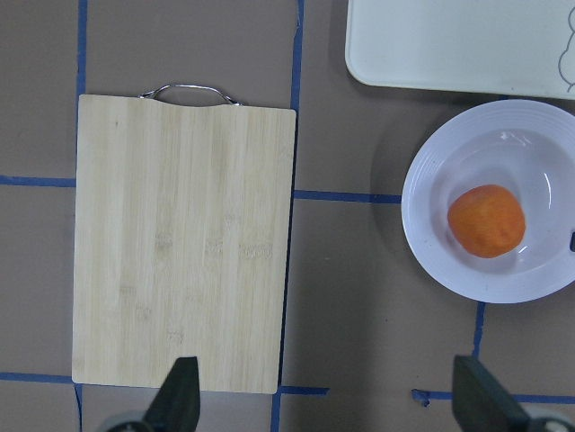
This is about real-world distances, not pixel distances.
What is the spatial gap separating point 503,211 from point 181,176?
35.3cm

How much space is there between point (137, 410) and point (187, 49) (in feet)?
1.408

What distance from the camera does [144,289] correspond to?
0.473 m

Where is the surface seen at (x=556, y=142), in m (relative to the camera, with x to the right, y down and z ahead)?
(0.295, -0.081, 0.461)

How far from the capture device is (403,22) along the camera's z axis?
0.464 meters

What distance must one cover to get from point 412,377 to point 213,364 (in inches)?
9.54

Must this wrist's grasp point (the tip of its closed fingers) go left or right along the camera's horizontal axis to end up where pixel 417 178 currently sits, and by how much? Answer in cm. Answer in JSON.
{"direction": "right", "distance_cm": 12.8}

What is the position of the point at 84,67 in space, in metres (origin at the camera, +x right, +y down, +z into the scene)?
(-0.230, -0.164, 0.462)

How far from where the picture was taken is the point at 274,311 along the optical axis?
19.07 inches

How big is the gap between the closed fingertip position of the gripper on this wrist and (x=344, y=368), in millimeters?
371

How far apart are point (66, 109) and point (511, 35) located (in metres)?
0.509

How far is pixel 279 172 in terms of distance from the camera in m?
0.469

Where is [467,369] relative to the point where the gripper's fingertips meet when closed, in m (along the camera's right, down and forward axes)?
(0.045, -0.009, -0.026)

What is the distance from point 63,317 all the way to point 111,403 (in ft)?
0.393

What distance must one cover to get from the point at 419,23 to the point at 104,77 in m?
0.357

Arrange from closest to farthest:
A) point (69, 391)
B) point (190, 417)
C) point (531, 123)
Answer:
1. point (190, 417)
2. point (531, 123)
3. point (69, 391)

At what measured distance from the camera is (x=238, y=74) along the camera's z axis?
46.7 cm

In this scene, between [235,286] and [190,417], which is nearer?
[190,417]

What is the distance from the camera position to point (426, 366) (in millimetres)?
508

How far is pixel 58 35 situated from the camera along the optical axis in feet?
1.502

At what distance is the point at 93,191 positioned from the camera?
1.515 ft

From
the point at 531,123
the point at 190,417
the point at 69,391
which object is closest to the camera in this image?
the point at 190,417

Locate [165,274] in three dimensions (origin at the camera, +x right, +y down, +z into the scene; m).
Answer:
(-0.143, 0.068, 0.472)

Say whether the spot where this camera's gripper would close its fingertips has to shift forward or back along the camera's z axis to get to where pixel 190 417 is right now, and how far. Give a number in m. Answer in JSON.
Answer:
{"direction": "back", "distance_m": 0.025}

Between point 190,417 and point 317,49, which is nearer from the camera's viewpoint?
point 190,417

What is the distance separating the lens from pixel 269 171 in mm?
467

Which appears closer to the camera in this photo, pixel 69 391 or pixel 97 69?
pixel 97 69
